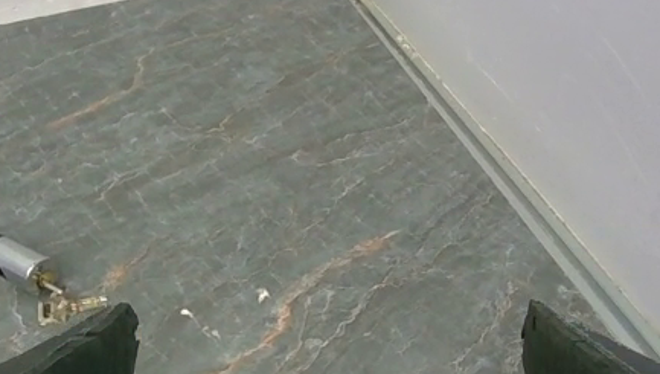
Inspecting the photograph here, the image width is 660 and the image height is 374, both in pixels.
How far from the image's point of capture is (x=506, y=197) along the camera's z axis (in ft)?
1.527

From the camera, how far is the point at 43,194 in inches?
18.42

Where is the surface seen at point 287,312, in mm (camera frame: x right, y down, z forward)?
(-26, 77, 397)

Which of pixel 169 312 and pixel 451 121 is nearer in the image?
pixel 169 312

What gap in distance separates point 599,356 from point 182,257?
1.153 feet

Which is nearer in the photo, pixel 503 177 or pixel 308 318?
pixel 308 318

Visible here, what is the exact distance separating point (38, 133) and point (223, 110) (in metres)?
0.143

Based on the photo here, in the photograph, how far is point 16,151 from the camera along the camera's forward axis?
49.9 centimetres

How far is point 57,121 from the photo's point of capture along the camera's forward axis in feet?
1.718

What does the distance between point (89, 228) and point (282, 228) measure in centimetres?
13.2

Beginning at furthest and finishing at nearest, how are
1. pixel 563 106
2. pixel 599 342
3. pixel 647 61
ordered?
pixel 563 106
pixel 647 61
pixel 599 342

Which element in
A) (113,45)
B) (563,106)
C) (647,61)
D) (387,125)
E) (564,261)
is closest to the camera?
(647,61)

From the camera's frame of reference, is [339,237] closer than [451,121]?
Yes

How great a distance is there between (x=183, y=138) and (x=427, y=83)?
8.39 inches

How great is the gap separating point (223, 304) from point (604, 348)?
317mm

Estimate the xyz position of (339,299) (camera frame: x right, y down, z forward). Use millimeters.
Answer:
(6, 70, 403)

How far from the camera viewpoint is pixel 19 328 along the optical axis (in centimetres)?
38.8

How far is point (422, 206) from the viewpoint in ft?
1.505

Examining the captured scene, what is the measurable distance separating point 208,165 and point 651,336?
1.068 ft

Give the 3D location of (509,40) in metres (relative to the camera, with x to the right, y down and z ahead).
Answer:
(0.133, -0.107, 0.497)

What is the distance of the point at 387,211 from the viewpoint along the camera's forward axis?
0.456 metres

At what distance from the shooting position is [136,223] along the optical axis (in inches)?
17.62

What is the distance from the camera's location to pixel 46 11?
2.118ft
